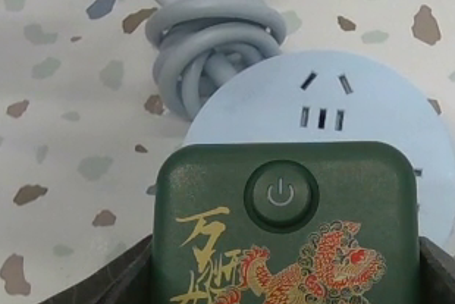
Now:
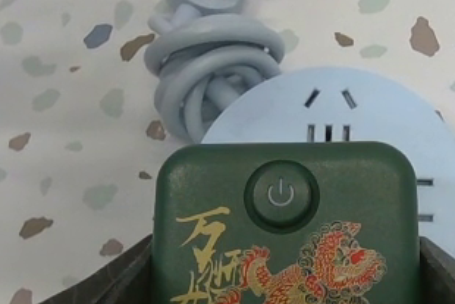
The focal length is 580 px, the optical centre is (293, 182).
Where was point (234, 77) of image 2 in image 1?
[233, 54]
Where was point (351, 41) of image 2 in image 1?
[353, 26]
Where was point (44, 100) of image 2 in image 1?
[44, 68]
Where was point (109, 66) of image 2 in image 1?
[110, 38]
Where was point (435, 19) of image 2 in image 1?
[438, 8]
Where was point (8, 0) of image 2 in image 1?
out of view
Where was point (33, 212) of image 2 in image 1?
[28, 179]
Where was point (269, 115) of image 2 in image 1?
[267, 94]
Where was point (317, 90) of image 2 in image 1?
[314, 73]
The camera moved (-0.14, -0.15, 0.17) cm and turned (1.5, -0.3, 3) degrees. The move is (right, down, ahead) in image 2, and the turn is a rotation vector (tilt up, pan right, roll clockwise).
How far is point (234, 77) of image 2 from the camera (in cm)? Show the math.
In image 1: (233, 54)
Lens distortion: small
Corrected for the turn = (233, 54) rotated by (-1.5, 0.3, -3) degrees = (230, 73)
Disparity in x = 230 - 234 = -4 px, too small to triangulate
Depth ~ 22.4 cm
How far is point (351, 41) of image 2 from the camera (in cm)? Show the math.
In image 1: (353, 26)
Lens distortion: small
Corrected for the turn = (353, 26) rotated by (-1.5, 0.3, -3) degrees = (348, 39)
Disparity in x = 348 - 351 = -3 px, too small to triangulate
Depth ~ 26.1 cm
